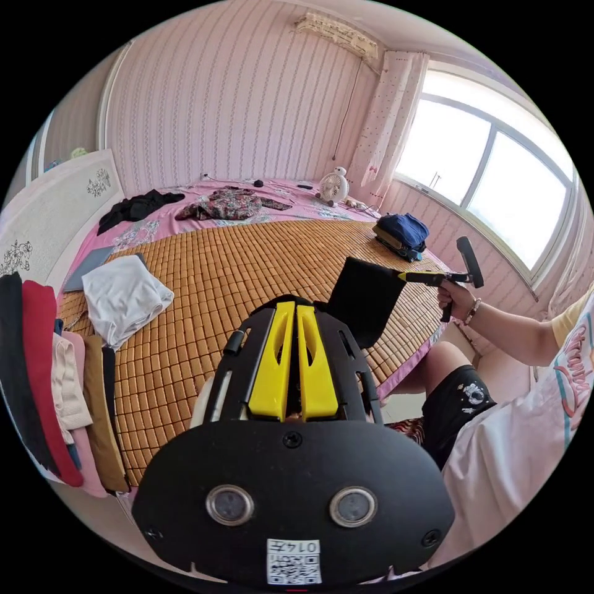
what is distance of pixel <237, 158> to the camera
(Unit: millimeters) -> 1208 millimetres.
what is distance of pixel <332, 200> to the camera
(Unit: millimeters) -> 1116 millimetres.
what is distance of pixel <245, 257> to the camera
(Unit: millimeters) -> 551 millimetres.
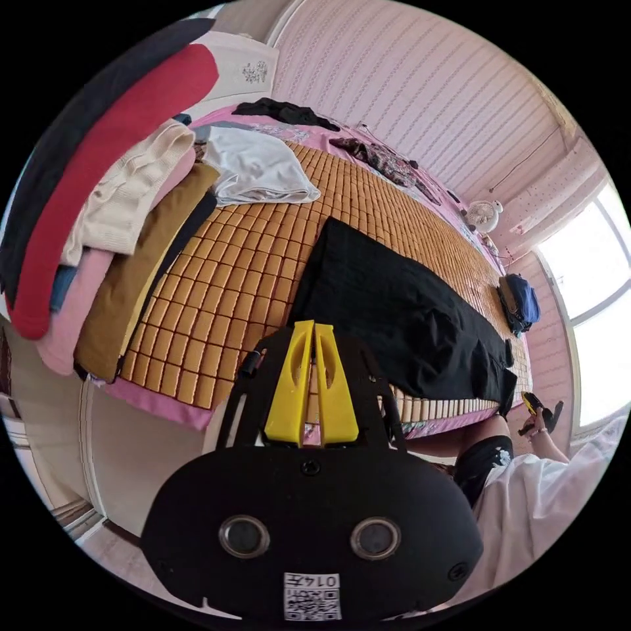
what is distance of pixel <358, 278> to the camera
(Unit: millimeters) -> 300 millimetres.
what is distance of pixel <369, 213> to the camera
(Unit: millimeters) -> 408 millimetres.
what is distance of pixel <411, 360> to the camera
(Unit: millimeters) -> 283 millimetres.
